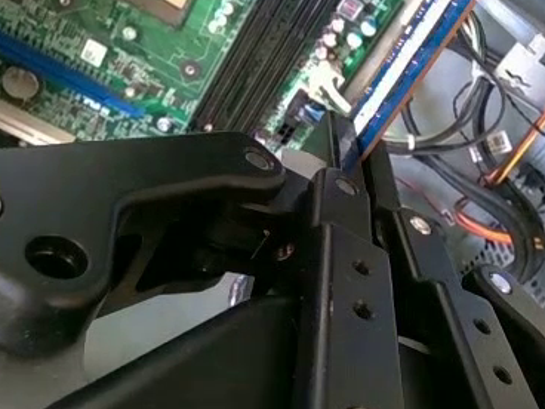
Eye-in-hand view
Find the depth of pixel column 107, row 82. Answer in cm. Leave out the unit.
34.6
I wonder if pixel column 6, row 17 is further away from the camera than pixel column 359, row 338. Return a boolean.
True
Which is nearer in depth, pixel column 310, row 357 or pixel column 402, row 223?
pixel column 310, row 357
